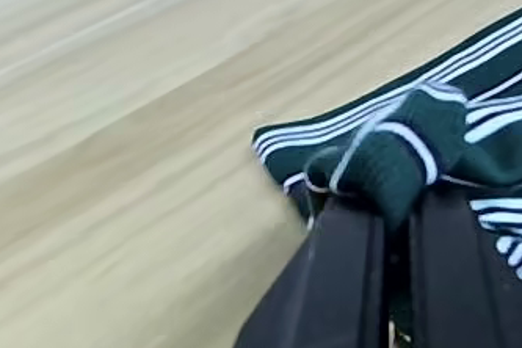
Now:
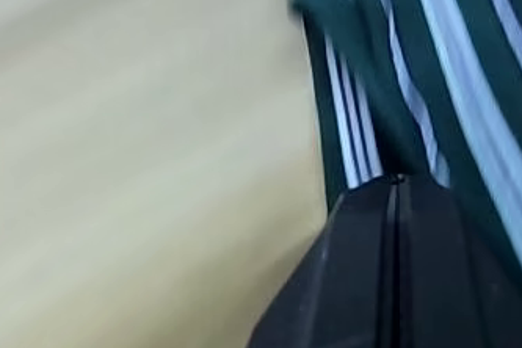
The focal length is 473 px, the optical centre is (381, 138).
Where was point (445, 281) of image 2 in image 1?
on the gripper
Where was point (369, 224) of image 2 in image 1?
on the gripper
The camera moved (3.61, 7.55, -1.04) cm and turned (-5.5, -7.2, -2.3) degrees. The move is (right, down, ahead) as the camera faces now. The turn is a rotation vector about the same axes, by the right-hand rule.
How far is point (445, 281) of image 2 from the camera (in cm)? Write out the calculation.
Match in image 1: it moves with the camera, so can't triangulate
Depth by eye ≈ 6.3 cm
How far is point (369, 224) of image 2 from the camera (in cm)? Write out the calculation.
Match in image 1: it moves with the camera, so can't triangulate
Depth by eye ≈ 7.2 cm
